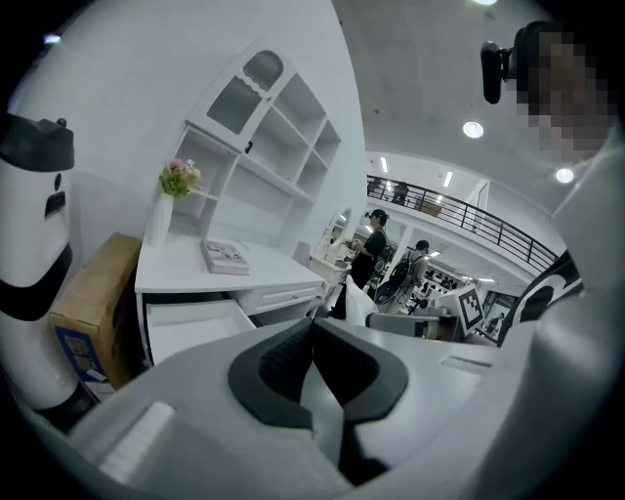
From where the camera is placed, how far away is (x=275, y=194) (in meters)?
1.19

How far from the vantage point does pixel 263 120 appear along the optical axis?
751 millimetres

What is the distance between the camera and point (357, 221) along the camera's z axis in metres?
2.81

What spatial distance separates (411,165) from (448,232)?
2.64 metres

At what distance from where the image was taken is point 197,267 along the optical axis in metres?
0.47

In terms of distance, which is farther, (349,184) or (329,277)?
(349,184)

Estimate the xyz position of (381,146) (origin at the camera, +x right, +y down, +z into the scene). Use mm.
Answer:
(2221, -3303, 3968)

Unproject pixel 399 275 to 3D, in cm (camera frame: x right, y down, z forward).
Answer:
(124.5, 39.3, 191.1)

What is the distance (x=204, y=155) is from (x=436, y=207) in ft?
18.00

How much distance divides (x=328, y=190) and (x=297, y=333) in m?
1.83

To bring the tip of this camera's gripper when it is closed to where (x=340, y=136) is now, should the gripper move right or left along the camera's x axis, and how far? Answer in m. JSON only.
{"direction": "right", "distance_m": 0.237}

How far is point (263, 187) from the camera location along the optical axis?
1.07 m

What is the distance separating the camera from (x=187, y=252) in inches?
20.39

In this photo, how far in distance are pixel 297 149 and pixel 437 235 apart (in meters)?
4.62

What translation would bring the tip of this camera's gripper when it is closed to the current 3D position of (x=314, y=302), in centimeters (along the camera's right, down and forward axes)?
(1.2, 47.4, 128.1)

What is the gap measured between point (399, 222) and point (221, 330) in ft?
16.27

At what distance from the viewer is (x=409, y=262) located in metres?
1.89

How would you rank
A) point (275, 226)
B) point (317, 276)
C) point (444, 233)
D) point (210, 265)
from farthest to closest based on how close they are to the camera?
point (444, 233), point (275, 226), point (317, 276), point (210, 265)

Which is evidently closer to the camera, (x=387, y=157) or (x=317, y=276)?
(x=317, y=276)

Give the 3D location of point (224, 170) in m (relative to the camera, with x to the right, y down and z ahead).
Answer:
(-0.478, -0.422, 0.669)

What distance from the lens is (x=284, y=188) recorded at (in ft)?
3.66

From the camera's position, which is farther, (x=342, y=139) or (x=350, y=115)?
(x=350, y=115)

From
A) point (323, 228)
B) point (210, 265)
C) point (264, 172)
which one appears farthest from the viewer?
point (323, 228)

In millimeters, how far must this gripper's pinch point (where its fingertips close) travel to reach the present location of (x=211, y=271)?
536

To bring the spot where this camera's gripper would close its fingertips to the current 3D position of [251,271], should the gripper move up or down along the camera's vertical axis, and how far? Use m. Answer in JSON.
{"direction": "down", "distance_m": 0.057}

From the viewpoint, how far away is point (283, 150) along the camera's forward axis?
104.2 centimetres

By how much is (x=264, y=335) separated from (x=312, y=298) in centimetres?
102.0
